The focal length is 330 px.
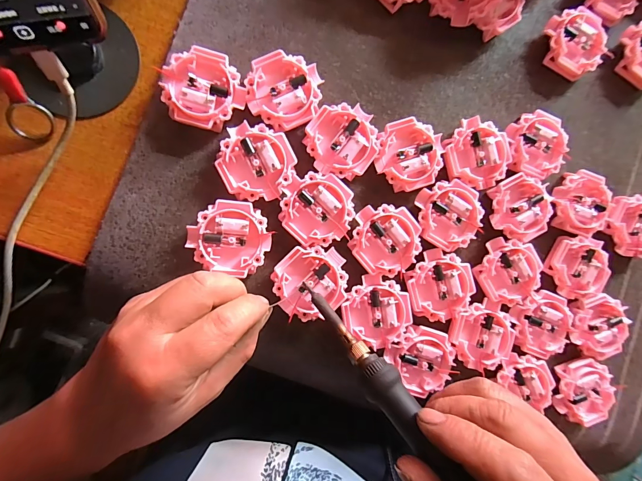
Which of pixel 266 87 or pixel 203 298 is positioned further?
pixel 266 87

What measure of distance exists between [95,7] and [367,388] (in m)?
0.248

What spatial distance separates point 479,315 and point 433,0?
24.8 centimetres

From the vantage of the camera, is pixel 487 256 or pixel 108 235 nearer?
pixel 108 235

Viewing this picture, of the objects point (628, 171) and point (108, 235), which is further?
point (628, 171)

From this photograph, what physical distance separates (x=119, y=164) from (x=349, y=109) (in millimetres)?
169

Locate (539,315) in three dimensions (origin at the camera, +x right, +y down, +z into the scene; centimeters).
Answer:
(17.7, 6.0, 26.4)

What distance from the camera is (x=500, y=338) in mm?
257

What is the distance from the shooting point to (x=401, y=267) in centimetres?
24.4

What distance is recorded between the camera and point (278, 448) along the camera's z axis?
259mm

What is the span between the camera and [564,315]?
0.877 ft

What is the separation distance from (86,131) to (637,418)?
20.43 inches

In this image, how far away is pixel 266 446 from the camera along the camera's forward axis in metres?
0.258

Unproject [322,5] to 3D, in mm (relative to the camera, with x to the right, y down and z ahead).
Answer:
(1, -180, 249)

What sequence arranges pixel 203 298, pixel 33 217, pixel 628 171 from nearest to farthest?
pixel 203 298, pixel 33 217, pixel 628 171

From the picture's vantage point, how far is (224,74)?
0.224 m

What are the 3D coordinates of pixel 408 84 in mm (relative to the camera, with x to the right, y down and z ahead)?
(70, -125, 260)

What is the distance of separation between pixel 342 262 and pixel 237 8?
20.3 centimetres

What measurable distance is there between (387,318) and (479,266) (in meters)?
0.090

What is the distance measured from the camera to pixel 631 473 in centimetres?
100.8

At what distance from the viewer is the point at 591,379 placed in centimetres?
27.2

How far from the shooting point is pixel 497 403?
162mm

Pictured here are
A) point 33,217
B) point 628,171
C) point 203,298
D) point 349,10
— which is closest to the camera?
point 203,298
